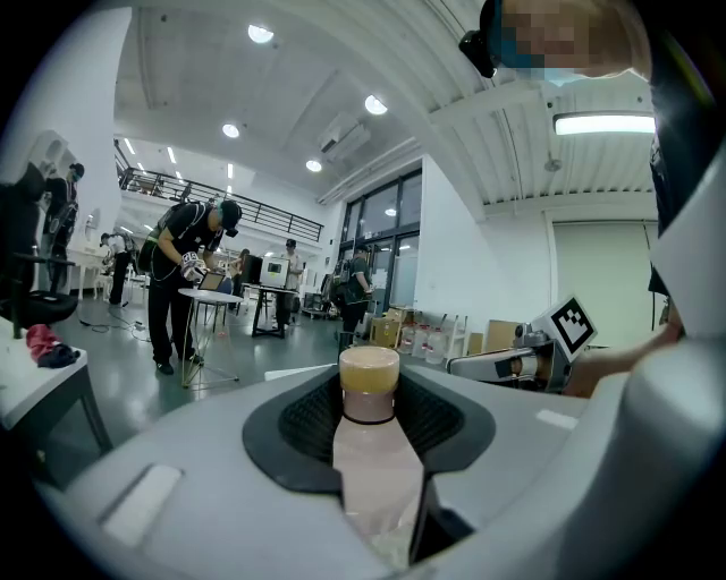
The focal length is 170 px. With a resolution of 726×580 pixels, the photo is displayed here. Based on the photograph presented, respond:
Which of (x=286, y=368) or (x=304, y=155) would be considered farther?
(x=304, y=155)

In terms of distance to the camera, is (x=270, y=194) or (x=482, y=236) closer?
(x=482, y=236)

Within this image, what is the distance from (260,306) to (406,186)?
4.436m

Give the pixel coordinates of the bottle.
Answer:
[368, 453]

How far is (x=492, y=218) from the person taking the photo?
227.0 cm

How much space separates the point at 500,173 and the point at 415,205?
244.8cm

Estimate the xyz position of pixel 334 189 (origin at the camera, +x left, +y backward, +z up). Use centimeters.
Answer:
(100.7, -526.4, 329.5)

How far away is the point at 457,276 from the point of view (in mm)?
2661

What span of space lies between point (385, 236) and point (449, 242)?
1876 millimetres

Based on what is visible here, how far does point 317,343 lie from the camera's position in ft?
8.088

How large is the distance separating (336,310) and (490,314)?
3.744 meters

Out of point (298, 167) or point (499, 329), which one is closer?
point (499, 329)

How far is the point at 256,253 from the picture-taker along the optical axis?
525.6cm

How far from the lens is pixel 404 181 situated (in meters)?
4.217

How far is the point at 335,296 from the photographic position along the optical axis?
473.6 cm

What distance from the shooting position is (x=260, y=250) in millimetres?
5246

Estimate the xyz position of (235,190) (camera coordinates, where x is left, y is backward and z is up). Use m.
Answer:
(4.305, -4.482, 3.239)

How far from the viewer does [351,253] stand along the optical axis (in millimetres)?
5301
